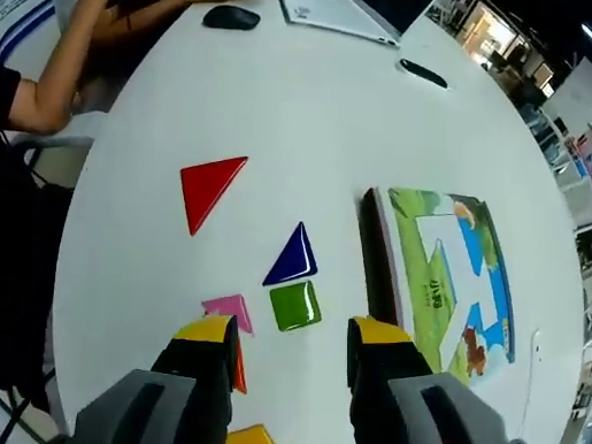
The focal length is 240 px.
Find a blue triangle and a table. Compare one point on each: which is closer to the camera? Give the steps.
Blue triangle: pixel (292, 258), depth ≈ 17.9 cm
Table: pixel (300, 91), depth ≈ 26.9 cm
Comparison: 17.9 < 26.9
Answer: blue triangle
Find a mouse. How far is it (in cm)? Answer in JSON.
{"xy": [232, 17], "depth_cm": 31.2}
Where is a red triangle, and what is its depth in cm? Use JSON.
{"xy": [207, 188], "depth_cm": 18.9}
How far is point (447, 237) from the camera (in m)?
0.19
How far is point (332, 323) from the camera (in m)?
0.16
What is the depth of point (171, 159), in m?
0.19
